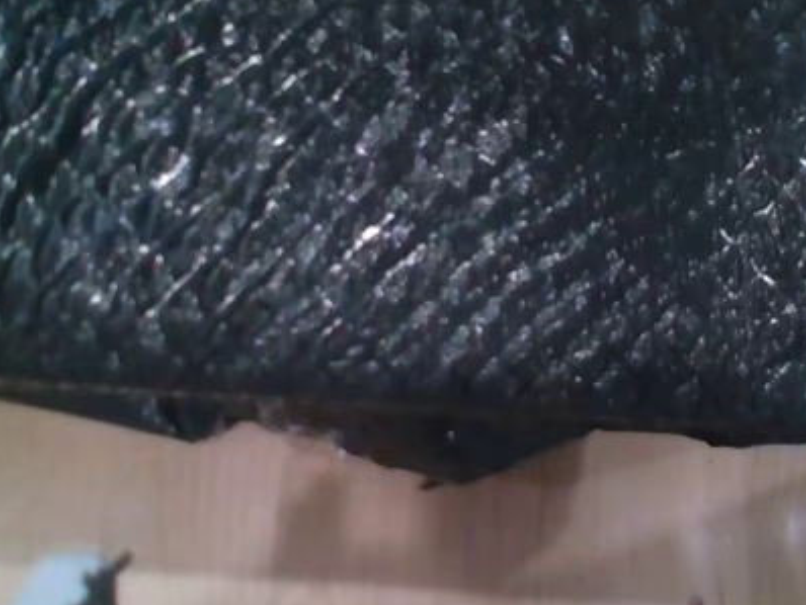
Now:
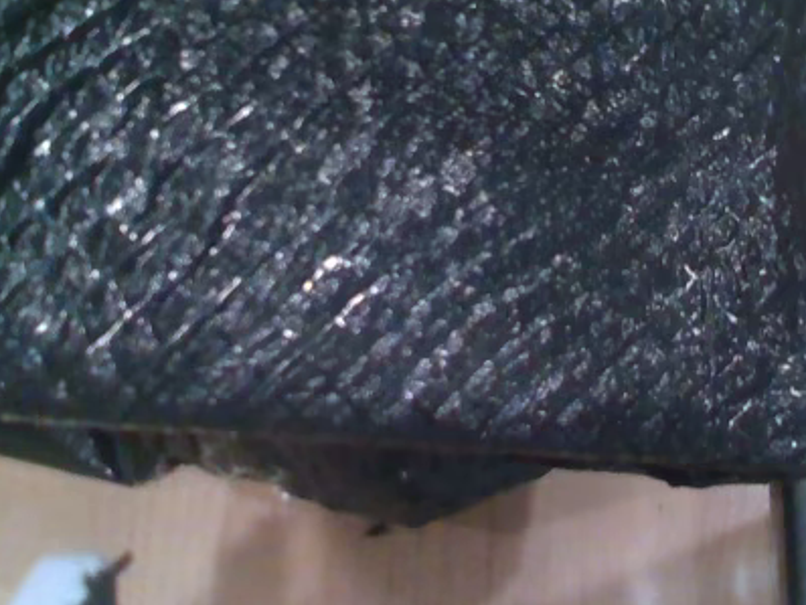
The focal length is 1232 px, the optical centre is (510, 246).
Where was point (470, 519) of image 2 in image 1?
[521, 473]
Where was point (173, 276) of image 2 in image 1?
[217, 249]
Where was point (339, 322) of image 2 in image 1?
[377, 292]
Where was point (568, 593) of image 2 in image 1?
[617, 546]
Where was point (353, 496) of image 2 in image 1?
[403, 454]
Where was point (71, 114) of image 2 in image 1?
[118, 93]
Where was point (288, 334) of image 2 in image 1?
[328, 304]
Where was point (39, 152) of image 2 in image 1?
[88, 131]
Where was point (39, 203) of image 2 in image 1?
[88, 180]
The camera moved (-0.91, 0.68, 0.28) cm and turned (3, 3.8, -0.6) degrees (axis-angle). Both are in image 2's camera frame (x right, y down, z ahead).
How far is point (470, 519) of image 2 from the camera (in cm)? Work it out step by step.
Match in image 1: (521, 473)
Lens distortion: small
Corrected for the turn = (521, 473) rotated by (-3, -3.8, 0.6) degrees = (436, 541)
Shift in x = 436 − 470 = -34 px
Pixels from centre = 436 − 510 = -74 px
Depth = (focal length × move right − pixels from centre × move ahead) / shift = (1232 × (-0.91) − (-74) × 0.28) / (-34) = (-1121.12 − (-20.72)) / (-34) = -1100.4 / (-34) = 32.4 cm
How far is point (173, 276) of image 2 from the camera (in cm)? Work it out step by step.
Match in image 1: (217, 249)
Lens distortion: small
Corrected for the turn = (217, 249) rotated by (-3, -3.8, 0.6) degrees = (128, 311)
Shift in x = 128 − 173 = -45 px
Pixels from centre = 128 − 510 = -382 px
Depth = (focal length × move right − pixels from centre × move ahead) / shift = (1232 × (-0.91) − (-382) × 0.28) / (-45) = (-1121.12 − (-106.96)) / (-45) = -1014.16 / (-45) = 22.5 cm
